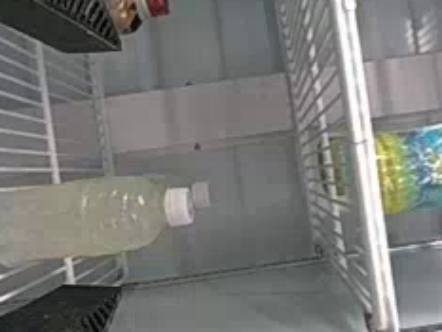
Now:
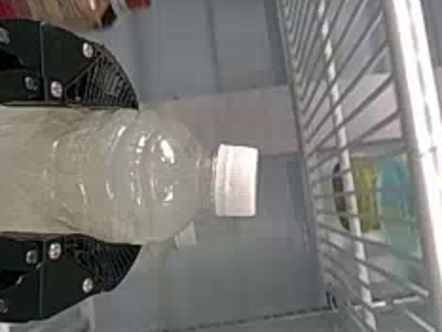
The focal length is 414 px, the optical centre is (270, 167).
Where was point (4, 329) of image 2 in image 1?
[69, 266]
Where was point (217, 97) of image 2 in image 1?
[224, 84]
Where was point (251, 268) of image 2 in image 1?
[254, 226]
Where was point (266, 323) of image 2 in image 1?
[266, 269]
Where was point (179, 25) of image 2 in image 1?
[190, 20]
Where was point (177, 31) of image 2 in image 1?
[188, 25]
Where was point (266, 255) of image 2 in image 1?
[266, 215]
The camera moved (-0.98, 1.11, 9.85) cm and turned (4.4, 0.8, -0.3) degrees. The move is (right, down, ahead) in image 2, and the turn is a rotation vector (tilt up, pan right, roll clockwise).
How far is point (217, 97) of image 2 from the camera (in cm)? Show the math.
In image 1: (224, 84)
Lens distortion: small
Corrected for the turn = (224, 84) rotated by (-4.4, -0.8, 0.3) degrees = (219, 116)
Shift in y = 116 - 97 = 19 px
Pixels from centre = 116 - 167 = -51 px
Depth = (focal length * move down - pixels from centre * move ahead) / shift = (414 * 1.11 - (-51) * 9.85) / 19 = (459.54 - (-502.35)) / 19 = 961.89 / 19 = 50.6 cm
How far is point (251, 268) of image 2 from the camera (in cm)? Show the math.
In image 1: (254, 226)
Lens distortion: small
Corrected for the turn = (254, 226) rotated by (-4.4, -0.8, 0.3) degrees = (248, 259)
Shift in y = 259 - 268 = -9 px, too small to triangulate
Depth ≈ 50.6 cm
